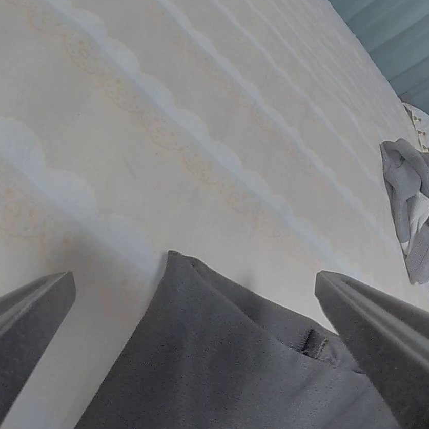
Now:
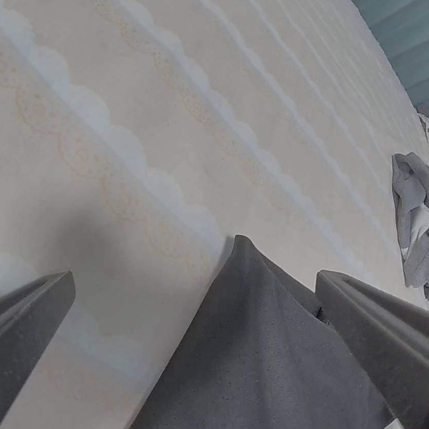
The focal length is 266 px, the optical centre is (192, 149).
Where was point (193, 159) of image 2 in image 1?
[112, 156]
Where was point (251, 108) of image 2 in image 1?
[198, 94]
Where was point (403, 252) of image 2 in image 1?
[404, 246]
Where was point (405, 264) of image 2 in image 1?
[407, 259]
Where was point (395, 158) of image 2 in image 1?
[384, 146]
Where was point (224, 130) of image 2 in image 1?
[159, 119]
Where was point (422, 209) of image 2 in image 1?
[419, 198]
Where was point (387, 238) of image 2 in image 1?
[384, 233]
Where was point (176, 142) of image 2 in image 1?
[87, 135]
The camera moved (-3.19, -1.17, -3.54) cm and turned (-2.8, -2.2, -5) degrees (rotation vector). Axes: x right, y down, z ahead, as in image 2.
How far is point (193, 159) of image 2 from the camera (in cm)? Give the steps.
In image 1: (112, 156)
Lens distortion: small
Without the rotation = (112, 156) rotated by (2.8, 2.2, 5) degrees = (123, 137)
Disparity in x = 123 - 193 = -70 px
Pixels from centre = 123 - 192 = -69 px
Depth = (focal length × move right - pixels from centre × move ahead) / disparity = (266 × (-3.19) - (-69) × (-3.54)) / (-70) = (-848.54 - 244.26) / (-70) = -1092.8 / (-70) = 15.6 cm
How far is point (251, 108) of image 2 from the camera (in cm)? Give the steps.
In image 1: (198, 94)
Lens distortion: small
Without the rotation = (198, 94) rotated by (2.8, 2.2, 5) degrees = (214, 81)
Disparity in x = 214 - 251 = -37 px
Pixels from centre = 214 - 192 = 22 px
Depth = (focal length × move right - pixels from centre × move ahead) / disparity = (266 × (-3.19) - 22 × (-3.54)) / (-37) = (-848.54 - (-77.88)) / (-37) = -770.66 / (-37) = 20.8 cm
